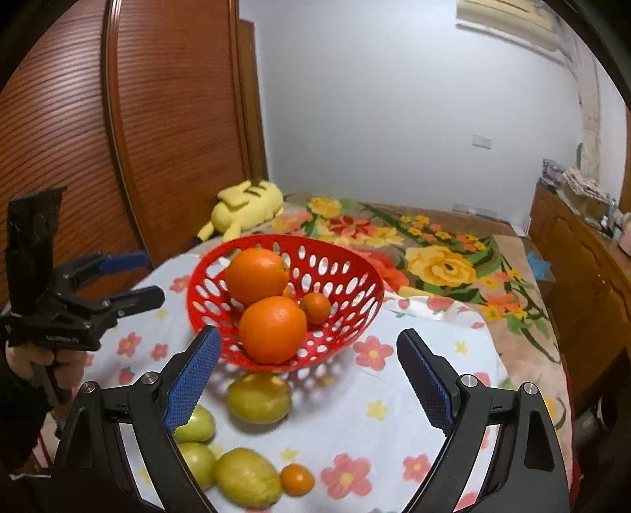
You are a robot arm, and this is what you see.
Is the slatted wooden wardrobe seen at (118, 138) located more distant from the camera compared to pixel (402, 324)? Answer yes or no.
yes
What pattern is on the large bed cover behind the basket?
Colorful flowers with green leaves
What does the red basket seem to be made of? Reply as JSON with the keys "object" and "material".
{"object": "red basket", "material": "plastic"}
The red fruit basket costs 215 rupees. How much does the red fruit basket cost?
215 rupees
Where along the depth axis is pixel (411, 288), counting from the camera? Use a full sentence.
The distance from the camera to pixel (411, 288) comes out to 30.4 in.
Camera-to-white cloth seen at (394, 414) range? Use a full sentence.
The distance between the lens and the white cloth seen at (394, 414) is 8.9 in.
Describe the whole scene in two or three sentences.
A bedroom is seen from a gripper camera, with two dark jaws reaching in from the bottom and a hand holding another black gripper device at the left. In front of them, a basket and loose fruit rest on a printed cloth. Behind are a bed with a floral cover, a yellow plush toy, wooden furniture and a plain pale wall.
How far is the yellow-green fruit seen at (259, 397) from me, looking through this camera? Use a full sentence.
In camera coordinates, the yellow-green fruit seen at (259, 397) has a depth of 8.2 in.
